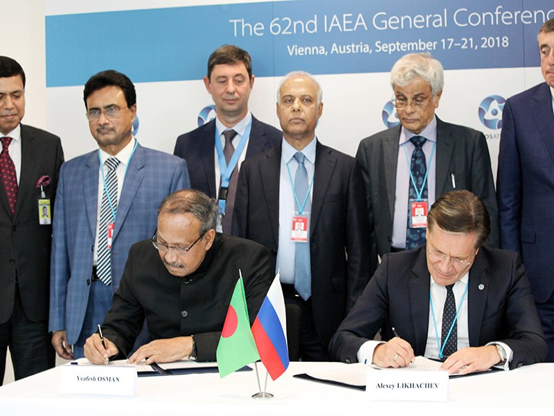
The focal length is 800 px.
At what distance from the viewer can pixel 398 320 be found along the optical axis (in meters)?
3.29

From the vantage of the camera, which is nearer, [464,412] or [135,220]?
[464,412]

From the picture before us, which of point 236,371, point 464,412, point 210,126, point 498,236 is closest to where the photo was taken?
point 464,412

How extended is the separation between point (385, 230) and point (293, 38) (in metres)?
1.63

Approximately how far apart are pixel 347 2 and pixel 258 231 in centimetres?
178

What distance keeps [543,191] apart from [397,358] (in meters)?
1.68

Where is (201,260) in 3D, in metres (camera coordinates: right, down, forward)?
(-0.33, 0.23, 3.45)

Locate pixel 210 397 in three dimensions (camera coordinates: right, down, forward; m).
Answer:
(-0.21, 0.60, 2.52)

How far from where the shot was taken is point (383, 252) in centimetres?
422

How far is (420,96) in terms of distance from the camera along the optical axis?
418 centimetres

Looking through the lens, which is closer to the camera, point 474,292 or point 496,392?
point 496,392

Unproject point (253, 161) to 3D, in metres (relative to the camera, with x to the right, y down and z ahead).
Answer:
(-0.13, -0.25, 4.33)

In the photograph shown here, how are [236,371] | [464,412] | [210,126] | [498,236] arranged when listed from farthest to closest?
[210,126] > [498,236] > [236,371] > [464,412]

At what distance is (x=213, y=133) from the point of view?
4844mm

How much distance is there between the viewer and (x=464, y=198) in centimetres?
313

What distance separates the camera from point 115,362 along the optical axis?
10.4 feet

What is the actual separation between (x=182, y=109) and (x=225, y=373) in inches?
120

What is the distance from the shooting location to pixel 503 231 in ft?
13.6

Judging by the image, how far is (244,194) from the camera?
4.27 m

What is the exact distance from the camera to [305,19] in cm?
517

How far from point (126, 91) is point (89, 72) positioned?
114cm

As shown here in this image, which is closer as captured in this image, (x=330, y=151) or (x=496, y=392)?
(x=496, y=392)

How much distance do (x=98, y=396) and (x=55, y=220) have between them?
1.99m
